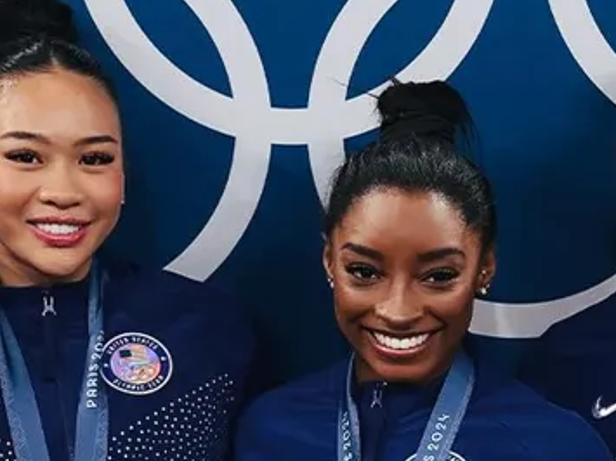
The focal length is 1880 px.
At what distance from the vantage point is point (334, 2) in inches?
169

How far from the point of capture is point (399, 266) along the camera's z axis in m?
3.56

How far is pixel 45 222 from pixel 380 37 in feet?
3.09

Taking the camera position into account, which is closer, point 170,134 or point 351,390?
point 351,390

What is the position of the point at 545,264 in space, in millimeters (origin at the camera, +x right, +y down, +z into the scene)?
(549, 78, 4333)

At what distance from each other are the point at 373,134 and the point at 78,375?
3.06 ft

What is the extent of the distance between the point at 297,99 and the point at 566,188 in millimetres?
650

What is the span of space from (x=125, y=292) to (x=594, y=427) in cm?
101

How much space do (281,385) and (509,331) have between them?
647 mm

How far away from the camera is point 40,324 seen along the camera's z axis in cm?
386

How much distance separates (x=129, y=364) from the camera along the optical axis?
3831mm

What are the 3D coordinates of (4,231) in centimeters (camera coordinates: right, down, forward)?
(-62, 0, 386)

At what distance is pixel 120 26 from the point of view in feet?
14.1

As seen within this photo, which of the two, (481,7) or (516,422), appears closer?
(516,422)

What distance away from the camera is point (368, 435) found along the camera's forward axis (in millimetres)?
3586

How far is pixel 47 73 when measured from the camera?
12.8ft

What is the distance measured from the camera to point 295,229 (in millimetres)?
4338

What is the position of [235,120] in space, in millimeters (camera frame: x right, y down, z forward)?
(-167, -252, 4319)

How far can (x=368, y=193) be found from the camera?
361 cm

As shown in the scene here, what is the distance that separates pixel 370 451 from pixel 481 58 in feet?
3.71
